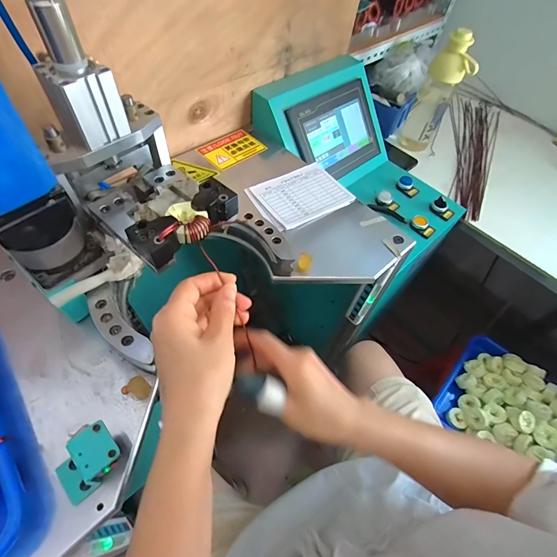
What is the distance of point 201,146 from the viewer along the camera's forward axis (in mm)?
546

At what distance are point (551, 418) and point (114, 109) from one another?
2.703 ft

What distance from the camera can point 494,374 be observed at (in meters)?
0.678

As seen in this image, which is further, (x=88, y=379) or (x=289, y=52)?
(x=289, y=52)

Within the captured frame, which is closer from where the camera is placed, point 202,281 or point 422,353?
point 202,281

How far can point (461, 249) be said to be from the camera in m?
1.248

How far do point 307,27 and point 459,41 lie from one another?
1.037ft

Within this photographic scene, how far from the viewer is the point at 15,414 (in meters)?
0.317

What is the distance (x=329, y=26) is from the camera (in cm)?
57.1

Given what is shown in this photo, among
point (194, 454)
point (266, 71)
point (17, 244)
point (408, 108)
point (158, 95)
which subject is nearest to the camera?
point (194, 454)

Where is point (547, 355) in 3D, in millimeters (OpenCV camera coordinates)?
(974, 278, 1169)

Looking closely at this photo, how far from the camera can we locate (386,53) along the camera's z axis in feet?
2.544

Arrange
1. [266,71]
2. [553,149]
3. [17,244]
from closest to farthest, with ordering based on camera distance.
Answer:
[17,244] → [266,71] → [553,149]

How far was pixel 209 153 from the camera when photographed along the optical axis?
1.735 feet

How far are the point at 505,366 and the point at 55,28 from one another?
33.82 inches

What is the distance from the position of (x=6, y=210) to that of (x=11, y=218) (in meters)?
0.011

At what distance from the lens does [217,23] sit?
43.7 cm

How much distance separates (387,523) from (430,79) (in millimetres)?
836

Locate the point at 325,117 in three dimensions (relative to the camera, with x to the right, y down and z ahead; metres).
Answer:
(0.087, -0.298, 0.597)

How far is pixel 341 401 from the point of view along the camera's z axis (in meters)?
0.306

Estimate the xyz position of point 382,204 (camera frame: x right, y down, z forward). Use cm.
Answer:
(20.0, -14.2, 61.9)

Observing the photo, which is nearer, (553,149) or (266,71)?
(266,71)

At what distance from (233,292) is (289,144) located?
37.3cm
